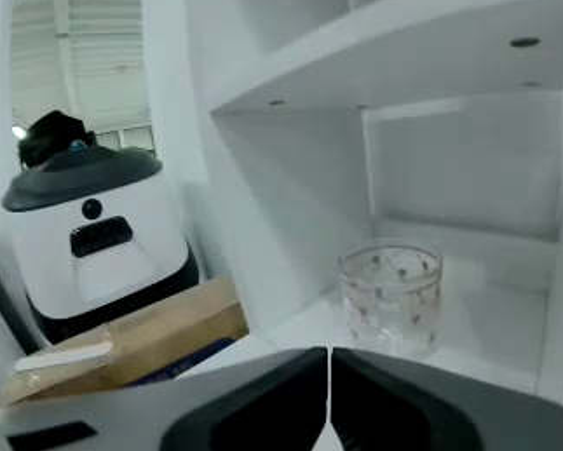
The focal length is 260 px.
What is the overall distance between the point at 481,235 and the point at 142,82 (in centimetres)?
443.1

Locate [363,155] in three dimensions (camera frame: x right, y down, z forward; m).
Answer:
(0.114, -0.100, 0.353)

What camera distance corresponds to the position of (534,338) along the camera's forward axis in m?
0.163

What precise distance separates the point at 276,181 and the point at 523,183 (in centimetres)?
28.1

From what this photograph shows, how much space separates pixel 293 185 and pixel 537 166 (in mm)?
277

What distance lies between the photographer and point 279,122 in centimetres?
26.2

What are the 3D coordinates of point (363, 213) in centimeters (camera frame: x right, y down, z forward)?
(11.7, -1.8, 36.6)

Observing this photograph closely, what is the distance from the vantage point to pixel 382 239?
39.0 cm

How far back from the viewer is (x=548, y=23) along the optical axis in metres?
0.051

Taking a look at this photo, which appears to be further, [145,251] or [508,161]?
[145,251]

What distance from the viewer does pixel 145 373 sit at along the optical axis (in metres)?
0.443

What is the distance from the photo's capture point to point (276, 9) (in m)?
0.236

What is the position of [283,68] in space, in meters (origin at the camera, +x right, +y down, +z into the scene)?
(-0.002, -0.089, 0.139)

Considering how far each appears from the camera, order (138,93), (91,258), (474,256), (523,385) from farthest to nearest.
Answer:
(138,93)
(91,258)
(474,256)
(523,385)

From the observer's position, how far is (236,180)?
24.6 cm

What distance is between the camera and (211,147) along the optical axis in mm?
232

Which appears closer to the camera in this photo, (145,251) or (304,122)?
(304,122)

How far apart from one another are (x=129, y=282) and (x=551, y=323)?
857mm

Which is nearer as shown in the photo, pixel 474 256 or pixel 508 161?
pixel 508 161

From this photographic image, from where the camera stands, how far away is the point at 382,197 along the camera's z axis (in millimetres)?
383

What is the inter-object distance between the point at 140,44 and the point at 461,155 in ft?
11.450

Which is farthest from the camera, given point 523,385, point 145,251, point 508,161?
point 145,251

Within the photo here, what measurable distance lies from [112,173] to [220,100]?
63.4 centimetres
